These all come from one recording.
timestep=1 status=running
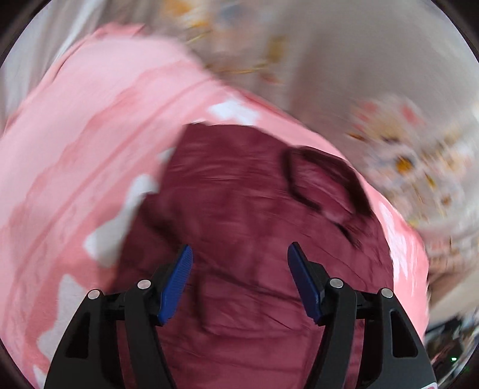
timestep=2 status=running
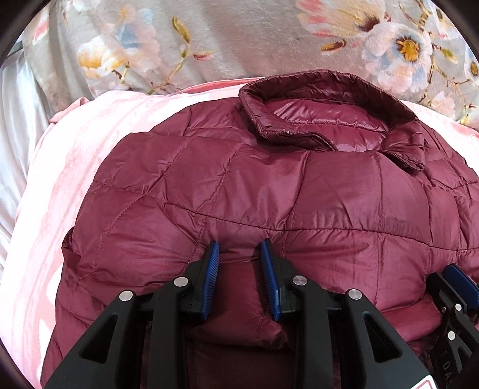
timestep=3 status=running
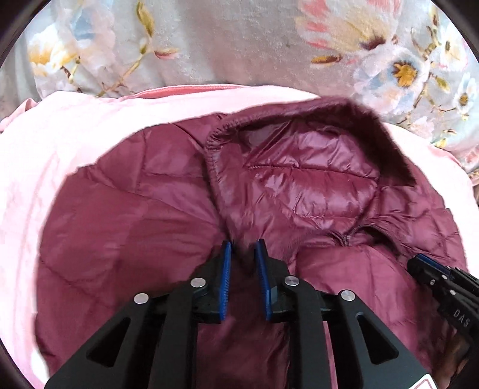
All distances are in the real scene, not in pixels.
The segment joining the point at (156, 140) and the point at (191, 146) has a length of 38 millimeters.
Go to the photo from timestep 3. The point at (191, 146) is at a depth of 164 millimeters.
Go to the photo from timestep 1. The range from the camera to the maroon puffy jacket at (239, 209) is 237 millimeters.
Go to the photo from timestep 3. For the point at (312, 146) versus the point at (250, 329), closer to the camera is the point at (250, 329).
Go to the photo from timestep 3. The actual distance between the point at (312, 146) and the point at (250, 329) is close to 173 millimeters.
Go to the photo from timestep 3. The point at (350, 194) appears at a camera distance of 165 millimeters.
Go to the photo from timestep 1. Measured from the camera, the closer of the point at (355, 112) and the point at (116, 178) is the point at (116, 178).
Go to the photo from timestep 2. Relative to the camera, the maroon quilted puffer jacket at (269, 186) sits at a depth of 133 millimeters.
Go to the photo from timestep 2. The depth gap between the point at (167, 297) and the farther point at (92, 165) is 151 millimeters.
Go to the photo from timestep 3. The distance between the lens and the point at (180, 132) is 171 millimeters.
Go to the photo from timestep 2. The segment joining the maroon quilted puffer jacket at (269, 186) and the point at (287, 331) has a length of 96 millimeters.
